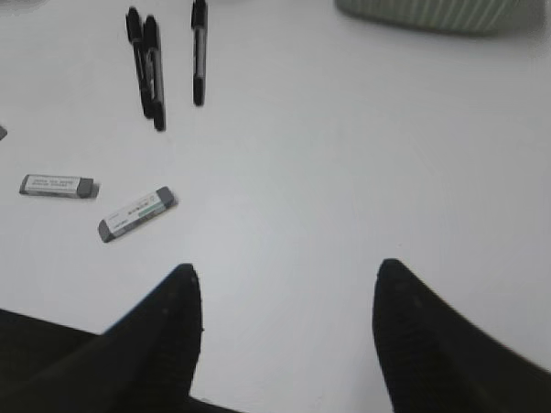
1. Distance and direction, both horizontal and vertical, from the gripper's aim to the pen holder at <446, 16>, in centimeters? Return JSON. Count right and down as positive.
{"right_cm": 15, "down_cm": -6}
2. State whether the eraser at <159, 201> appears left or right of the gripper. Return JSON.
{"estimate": "left"}
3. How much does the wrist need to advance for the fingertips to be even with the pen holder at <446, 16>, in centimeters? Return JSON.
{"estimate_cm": 34}
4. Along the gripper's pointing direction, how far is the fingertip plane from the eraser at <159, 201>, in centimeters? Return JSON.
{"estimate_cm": 22}
